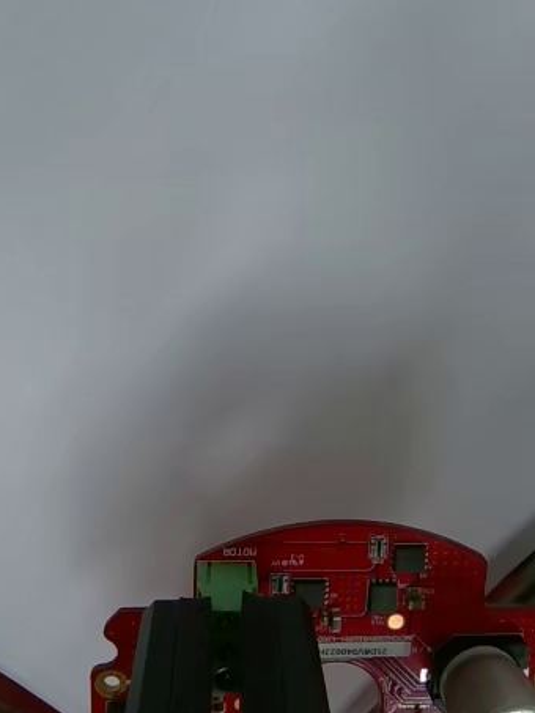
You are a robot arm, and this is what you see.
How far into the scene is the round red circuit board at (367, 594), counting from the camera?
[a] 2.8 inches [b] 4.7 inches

[b] 4.7 inches

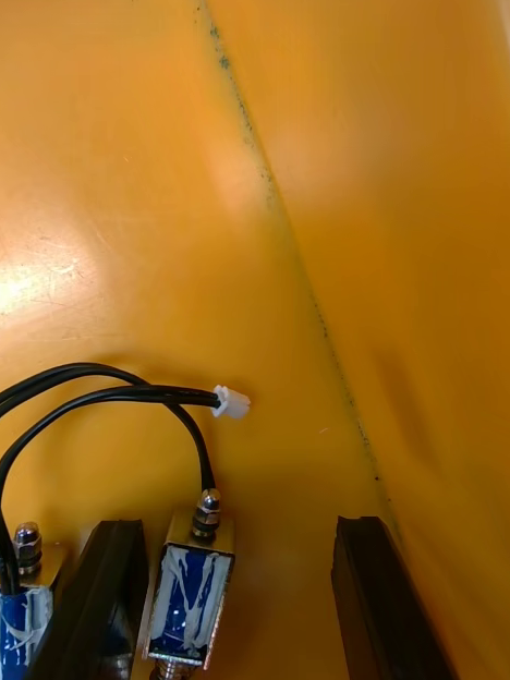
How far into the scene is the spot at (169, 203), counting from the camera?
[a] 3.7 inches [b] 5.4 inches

[a] 3.7 inches

